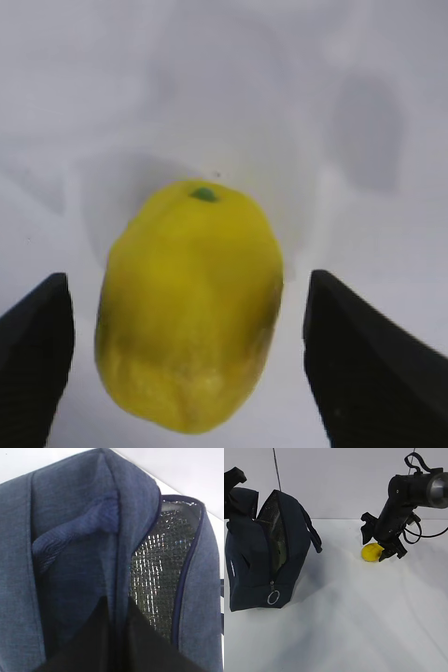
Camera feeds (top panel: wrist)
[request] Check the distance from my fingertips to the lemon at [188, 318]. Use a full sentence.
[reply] Distance from the claw tips to the lemon at [188, 318] is estimated at 0.017 metres.
